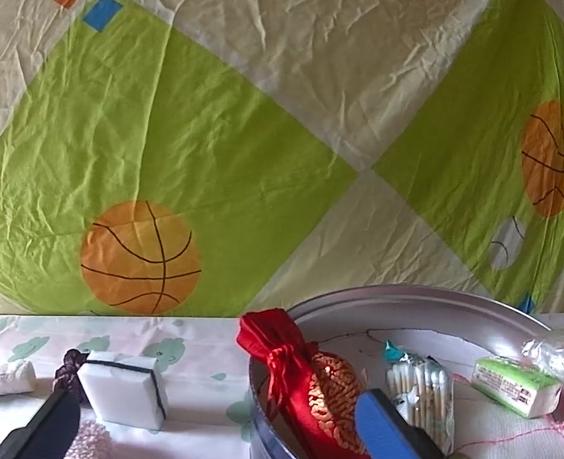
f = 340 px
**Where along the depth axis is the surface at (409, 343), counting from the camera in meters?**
0.311

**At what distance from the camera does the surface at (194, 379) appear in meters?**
0.273

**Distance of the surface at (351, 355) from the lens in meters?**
0.300

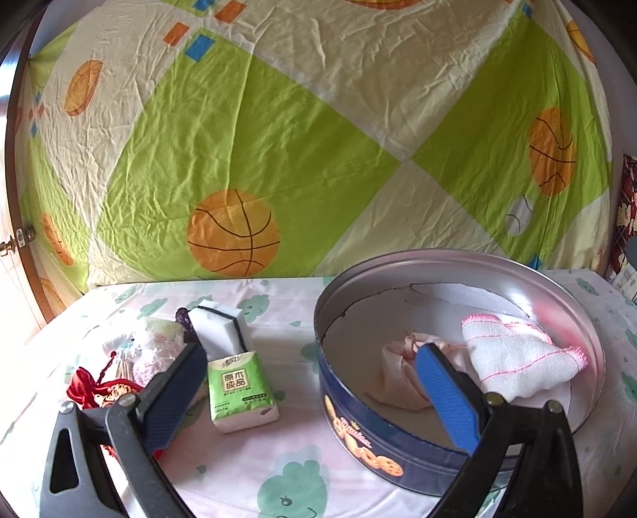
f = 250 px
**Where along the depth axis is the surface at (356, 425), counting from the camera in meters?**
0.118

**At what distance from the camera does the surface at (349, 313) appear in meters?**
0.270

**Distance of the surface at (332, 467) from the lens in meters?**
0.128

